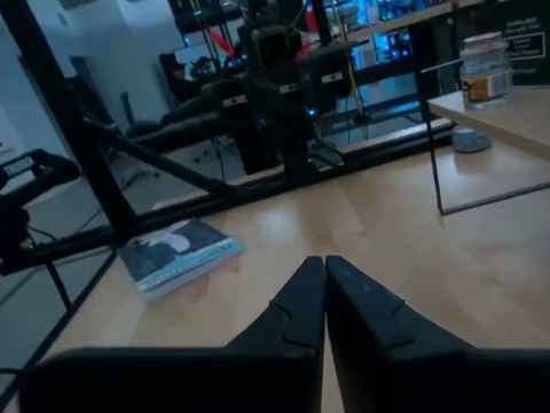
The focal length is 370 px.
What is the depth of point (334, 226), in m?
0.537
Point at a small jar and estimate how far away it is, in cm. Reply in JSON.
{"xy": [486, 62], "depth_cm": 32.3}
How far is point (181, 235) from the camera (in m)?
0.650
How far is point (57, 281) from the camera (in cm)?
66.8
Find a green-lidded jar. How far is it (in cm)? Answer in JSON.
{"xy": [532, 22], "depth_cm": 33.1}
